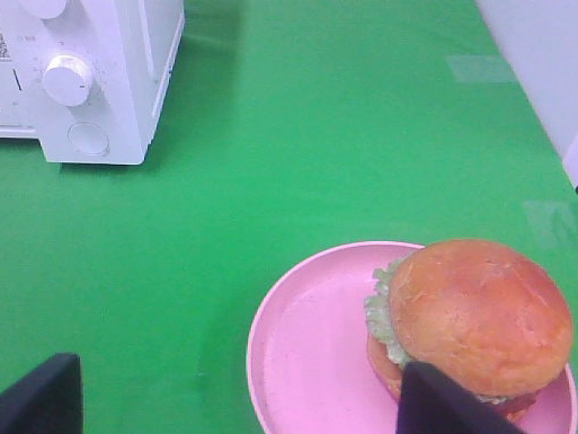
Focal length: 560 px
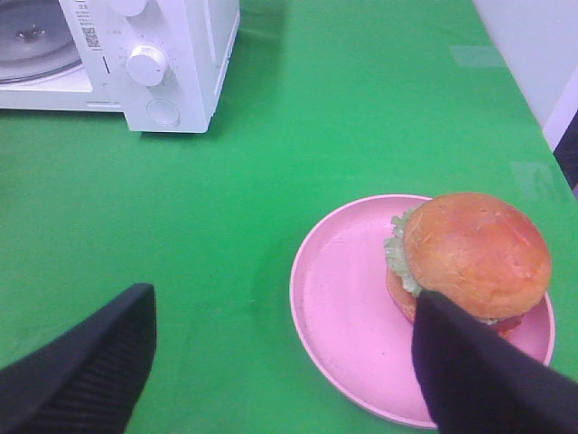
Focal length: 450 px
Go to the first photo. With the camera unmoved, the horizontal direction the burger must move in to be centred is left.
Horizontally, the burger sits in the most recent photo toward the right.
